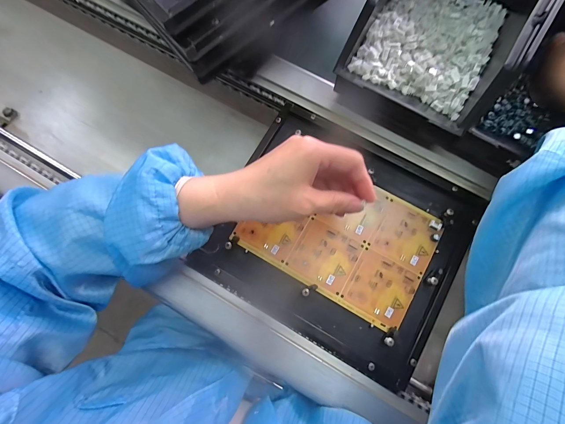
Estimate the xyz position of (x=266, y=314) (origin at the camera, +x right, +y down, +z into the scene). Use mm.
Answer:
(-18, 116, 325)

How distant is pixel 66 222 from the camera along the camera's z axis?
0.736 ft

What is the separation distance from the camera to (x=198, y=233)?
0.834 feet

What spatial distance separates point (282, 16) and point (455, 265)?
335 mm

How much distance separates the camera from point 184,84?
1.647 feet

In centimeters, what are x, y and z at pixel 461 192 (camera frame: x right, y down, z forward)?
(20.8, -2.2, 33.4)

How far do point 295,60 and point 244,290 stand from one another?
30.3cm

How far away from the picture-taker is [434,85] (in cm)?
33.0

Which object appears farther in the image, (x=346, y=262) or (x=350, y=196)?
(x=346, y=262)

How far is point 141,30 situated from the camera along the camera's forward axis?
1.366 ft

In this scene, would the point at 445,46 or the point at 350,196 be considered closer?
the point at 350,196

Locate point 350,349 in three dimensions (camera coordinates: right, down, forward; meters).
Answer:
(0.072, 0.148, 0.307)

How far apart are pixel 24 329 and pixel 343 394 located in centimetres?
28.0

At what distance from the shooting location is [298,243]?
33.5 cm

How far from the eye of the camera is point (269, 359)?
313 millimetres

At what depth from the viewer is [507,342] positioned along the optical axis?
0.591ft

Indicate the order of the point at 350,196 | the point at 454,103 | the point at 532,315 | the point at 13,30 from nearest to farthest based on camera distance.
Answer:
1. the point at 532,315
2. the point at 350,196
3. the point at 454,103
4. the point at 13,30

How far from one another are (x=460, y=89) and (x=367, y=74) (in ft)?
0.36

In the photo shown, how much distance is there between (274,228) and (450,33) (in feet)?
1.03

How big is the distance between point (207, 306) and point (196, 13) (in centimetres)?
29.2

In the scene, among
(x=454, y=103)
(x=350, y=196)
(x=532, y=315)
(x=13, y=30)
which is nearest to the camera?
(x=532, y=315)

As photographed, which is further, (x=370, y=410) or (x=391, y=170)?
(x=391, y=170)

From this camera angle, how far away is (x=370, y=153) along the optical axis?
0.36m
